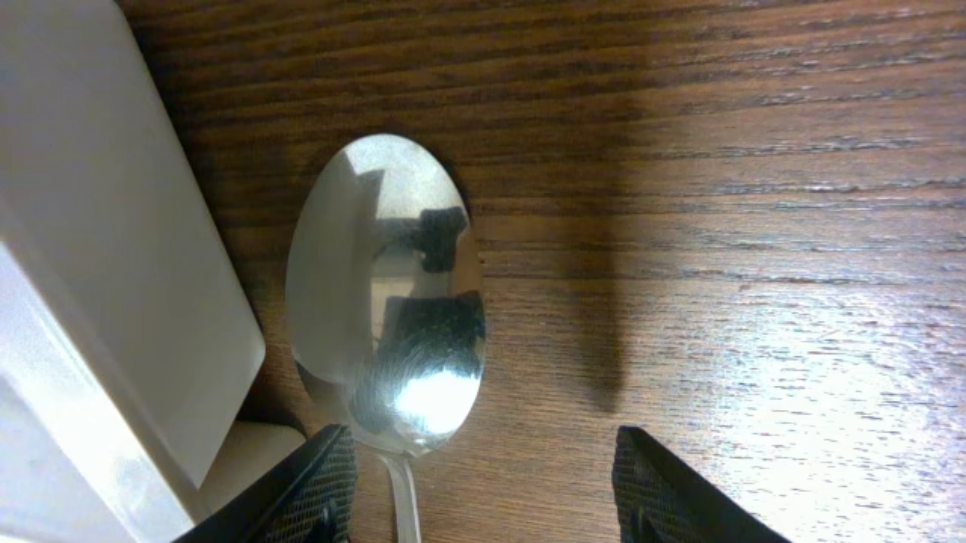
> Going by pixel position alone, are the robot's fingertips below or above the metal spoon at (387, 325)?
Below
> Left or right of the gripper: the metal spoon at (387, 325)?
Left
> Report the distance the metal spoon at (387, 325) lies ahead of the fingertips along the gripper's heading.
About 1.3 cm
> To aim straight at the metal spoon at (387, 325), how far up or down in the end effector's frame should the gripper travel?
2.0 cm up
